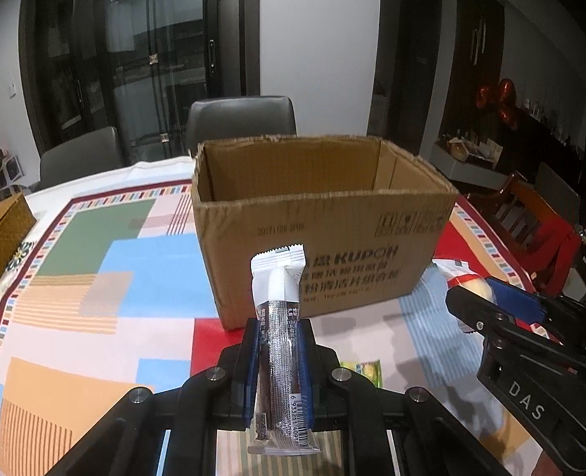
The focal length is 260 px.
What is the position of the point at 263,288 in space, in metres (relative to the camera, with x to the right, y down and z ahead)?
(-0.015, 0.025, 0.125)

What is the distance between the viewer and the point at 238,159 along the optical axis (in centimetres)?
28.2

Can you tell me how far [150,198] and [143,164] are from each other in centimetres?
21.8

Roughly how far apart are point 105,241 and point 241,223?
340 millimetres

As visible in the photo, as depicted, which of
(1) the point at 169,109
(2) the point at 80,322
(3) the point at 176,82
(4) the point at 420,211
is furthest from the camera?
(1) the point at 169,109

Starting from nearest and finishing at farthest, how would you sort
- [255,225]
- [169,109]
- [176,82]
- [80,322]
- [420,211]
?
[255,225] → [420,211] → [80,322] → [176,82] → [169,109]

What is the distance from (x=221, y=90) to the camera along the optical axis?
1.195 m

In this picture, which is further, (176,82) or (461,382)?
(176,82)

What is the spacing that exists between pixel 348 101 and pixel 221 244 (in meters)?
1.327

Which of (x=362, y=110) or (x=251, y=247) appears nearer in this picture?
(x=251, y=247)

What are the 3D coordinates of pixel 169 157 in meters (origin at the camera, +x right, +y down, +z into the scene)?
(-0.767, -0.522, 1.418)

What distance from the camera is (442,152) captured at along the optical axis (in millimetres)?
2025

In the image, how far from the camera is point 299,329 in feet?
0.358

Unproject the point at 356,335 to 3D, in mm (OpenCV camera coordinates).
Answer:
(70, 104, 256)

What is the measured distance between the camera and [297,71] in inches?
42.89

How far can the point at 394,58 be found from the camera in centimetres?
258.8

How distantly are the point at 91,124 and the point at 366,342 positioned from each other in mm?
1868

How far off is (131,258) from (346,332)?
0.314m

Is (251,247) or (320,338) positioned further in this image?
(320,338)

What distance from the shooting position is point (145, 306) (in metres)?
0.265

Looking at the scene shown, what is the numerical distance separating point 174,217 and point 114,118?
1357 millimetres

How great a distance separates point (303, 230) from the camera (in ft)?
0.605

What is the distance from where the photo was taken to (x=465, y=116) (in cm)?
191.0
